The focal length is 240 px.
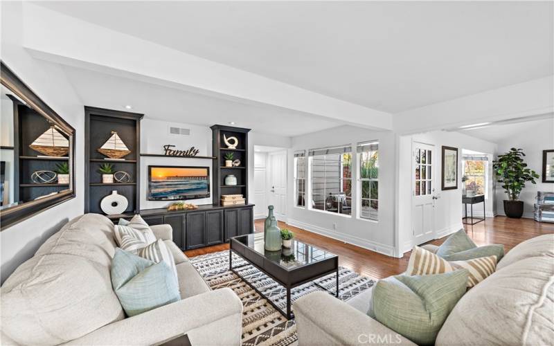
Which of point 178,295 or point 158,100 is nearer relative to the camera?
point 178,295

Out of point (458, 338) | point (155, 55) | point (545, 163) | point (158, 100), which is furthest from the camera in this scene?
point (545, 163)

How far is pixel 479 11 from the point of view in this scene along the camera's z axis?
147 centimetres

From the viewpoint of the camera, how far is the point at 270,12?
4.81 feet

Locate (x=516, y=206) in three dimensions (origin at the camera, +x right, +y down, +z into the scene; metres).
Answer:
(6.83, 0.96, 6.76)

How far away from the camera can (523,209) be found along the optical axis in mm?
6832

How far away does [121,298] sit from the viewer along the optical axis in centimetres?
118

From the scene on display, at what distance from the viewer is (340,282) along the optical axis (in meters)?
2.83

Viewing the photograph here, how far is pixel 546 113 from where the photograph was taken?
246 cm

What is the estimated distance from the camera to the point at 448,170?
16.5 feet

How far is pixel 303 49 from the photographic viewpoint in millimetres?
1897

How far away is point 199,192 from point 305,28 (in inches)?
146

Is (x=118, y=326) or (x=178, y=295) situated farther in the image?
(x=178, y=295)

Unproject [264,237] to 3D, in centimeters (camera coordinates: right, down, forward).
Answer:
(-14, 72, 265)

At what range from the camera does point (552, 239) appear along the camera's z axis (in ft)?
3.70

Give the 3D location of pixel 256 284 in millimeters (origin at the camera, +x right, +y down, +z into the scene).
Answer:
(-238, 1302, 2758)

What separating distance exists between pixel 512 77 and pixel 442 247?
2.06 meters

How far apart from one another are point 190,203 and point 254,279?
2.32 metres

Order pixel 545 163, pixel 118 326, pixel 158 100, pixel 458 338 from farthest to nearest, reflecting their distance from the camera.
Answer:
1. pixel 545 163
2. pixel 158 100
3. pixel 118 326
4. pixel 458 338

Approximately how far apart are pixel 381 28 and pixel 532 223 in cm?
769

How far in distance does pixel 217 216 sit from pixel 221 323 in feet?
10.7

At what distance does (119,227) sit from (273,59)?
1.94 meters

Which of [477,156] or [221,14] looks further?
[477,156]
